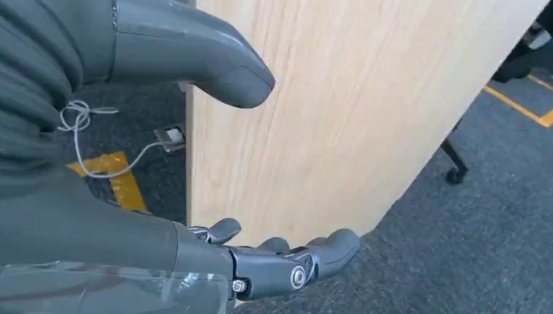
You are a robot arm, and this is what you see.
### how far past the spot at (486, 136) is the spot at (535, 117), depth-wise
10.1 inches.

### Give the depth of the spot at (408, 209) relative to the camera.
40.7 inches.

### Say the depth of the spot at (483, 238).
40.3 inches.

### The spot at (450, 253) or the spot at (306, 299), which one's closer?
The spot at (306, 299).

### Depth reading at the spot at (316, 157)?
17.1 inches.

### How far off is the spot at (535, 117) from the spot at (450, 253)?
51.0 inches.

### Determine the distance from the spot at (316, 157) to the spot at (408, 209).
28.7 inches.

